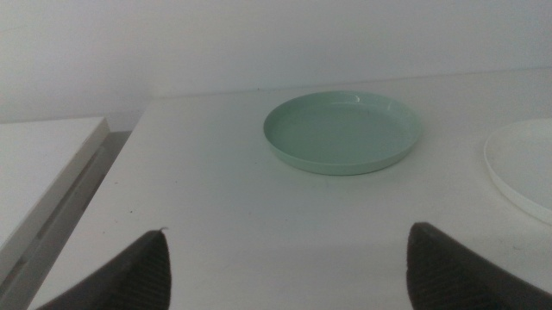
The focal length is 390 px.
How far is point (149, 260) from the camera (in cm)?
10.1
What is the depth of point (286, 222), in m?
0.353
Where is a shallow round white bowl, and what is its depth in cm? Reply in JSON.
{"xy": [526, 168], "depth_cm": 38.5}
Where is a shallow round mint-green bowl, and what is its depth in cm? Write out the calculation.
Location: (342, 132)
Edges: (264, 133), (421, 133)
Apparent span = 421 - 264 = 157 px
Real span: about 18.1 cm
Depth = focal length * real span / apparent span = 390 * 18.1 / 157 = 45.0 cm
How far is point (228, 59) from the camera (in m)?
0.598
